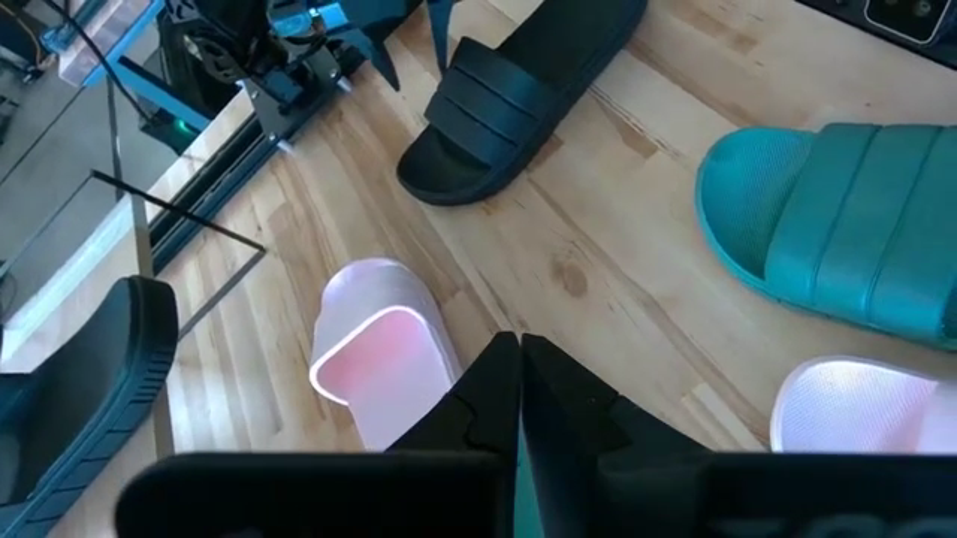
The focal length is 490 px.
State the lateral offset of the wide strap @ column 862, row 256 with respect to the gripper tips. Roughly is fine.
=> Right by 0.17 m.
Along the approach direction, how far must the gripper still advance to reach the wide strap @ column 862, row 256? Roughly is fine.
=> 0.12 m.
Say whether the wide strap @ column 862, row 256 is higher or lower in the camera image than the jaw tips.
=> Higher.
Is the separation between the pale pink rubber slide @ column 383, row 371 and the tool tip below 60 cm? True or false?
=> True.
